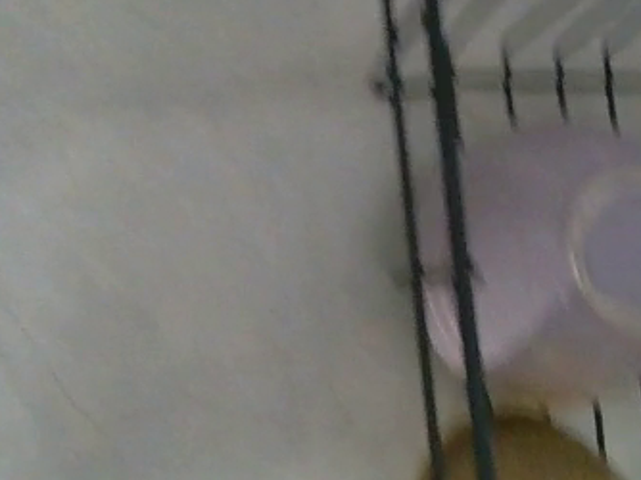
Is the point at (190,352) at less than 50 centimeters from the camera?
yes
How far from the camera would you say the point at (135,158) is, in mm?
That's 294 millimeters.
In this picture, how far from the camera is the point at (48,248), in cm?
It's roughly 28.3 centimeters from the lens.
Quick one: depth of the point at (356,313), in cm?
That's 30.9 centimeters.
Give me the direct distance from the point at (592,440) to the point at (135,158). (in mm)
My estimate is 231 millimeters.
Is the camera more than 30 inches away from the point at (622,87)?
no
